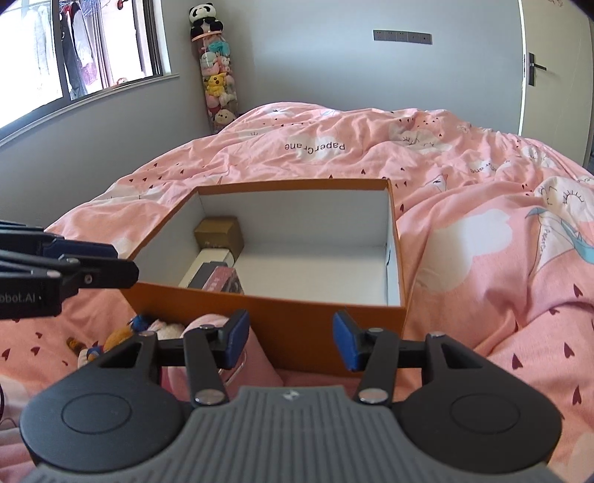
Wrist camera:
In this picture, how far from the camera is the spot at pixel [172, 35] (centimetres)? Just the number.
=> 153.5
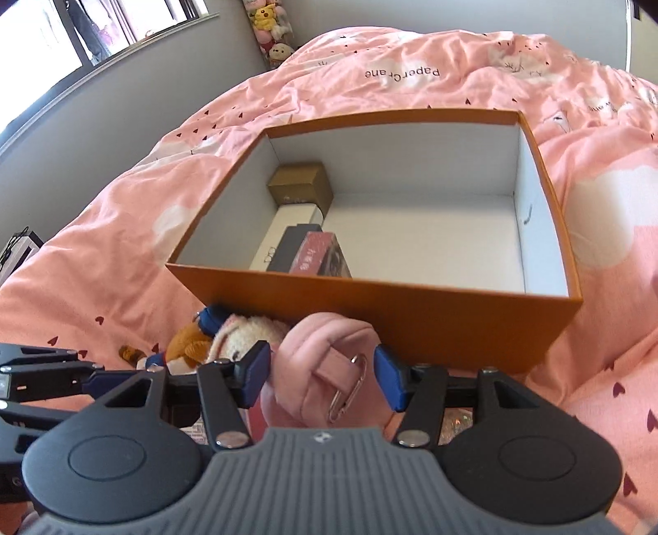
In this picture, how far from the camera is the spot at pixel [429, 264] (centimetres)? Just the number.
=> 29.7
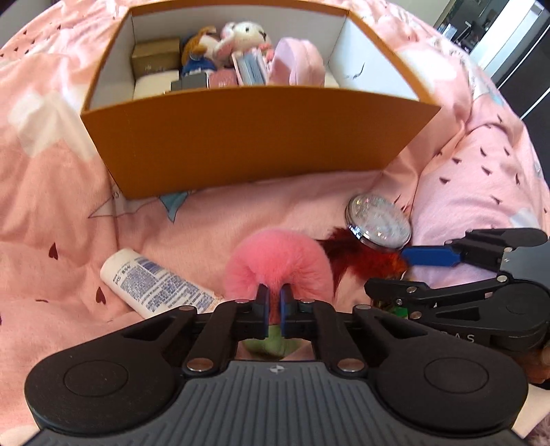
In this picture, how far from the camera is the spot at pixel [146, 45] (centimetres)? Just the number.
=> 22.3
